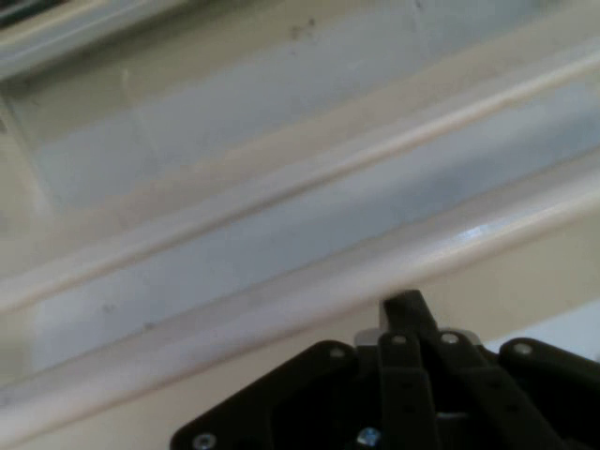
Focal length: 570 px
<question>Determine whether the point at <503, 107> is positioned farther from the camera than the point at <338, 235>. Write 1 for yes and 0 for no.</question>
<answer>0</answer>
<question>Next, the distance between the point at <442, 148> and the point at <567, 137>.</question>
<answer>roughly 63 mm</answer>
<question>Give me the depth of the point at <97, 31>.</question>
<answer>Close to 332 mm.</answer>
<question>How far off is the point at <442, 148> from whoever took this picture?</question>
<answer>Estimated at 313 mm.</answer>
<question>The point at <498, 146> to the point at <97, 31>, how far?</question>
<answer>About 236 mm apart.</answer>
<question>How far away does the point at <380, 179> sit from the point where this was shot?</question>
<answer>Estimated at 314 mm.</answer>
